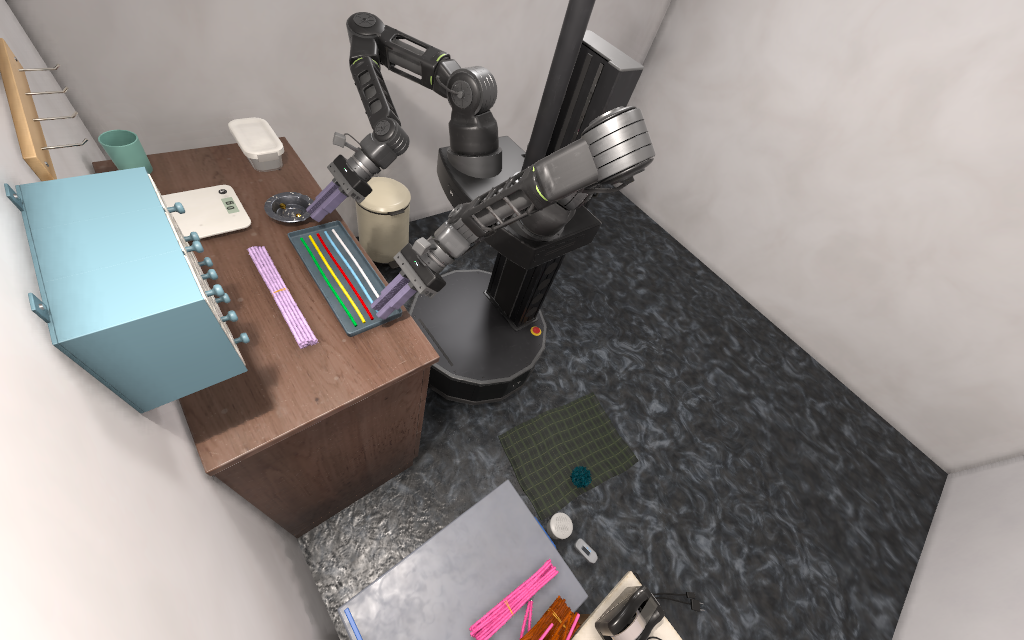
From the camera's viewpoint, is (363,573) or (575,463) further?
(575,463)

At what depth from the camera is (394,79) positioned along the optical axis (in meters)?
1.61

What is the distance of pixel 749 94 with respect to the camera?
2124 mm

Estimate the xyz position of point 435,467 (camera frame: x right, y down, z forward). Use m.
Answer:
(-0.293, 0.566, 1.504)

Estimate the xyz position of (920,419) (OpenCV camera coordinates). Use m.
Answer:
(2.177, 0.530, 2.090)

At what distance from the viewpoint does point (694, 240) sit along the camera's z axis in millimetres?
2683

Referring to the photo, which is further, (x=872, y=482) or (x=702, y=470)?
(x=872, y=482)

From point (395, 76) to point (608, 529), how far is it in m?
2.00

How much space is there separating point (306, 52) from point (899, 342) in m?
2.99

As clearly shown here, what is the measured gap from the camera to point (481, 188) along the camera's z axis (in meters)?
1.07

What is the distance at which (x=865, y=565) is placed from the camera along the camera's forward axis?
167.7 cm

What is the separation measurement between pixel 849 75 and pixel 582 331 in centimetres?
169.2

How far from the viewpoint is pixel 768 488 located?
1.79 m

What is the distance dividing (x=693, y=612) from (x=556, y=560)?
0.76m

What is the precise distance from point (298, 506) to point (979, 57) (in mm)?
2855

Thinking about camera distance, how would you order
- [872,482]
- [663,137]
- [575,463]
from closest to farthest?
[575,463] → [872,482] → [663,137]

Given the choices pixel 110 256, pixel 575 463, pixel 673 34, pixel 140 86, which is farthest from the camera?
pixel 673 34

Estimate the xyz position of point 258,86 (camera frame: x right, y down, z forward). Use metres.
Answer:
(-0.867, -0.798, 1.341)

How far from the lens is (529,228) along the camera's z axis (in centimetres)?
97.8

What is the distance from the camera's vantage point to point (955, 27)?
5.008ft

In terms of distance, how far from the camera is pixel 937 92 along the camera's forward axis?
1622mm

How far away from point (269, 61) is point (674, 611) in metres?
2.36
